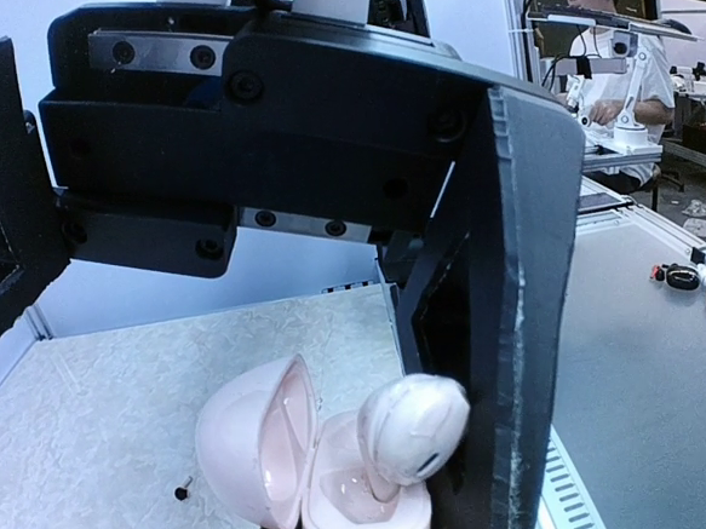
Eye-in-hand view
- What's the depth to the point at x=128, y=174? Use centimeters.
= 9.3
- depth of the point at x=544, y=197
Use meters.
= 0.063
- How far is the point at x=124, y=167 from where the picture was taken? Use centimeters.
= 9.1
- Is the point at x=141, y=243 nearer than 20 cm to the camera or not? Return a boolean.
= True
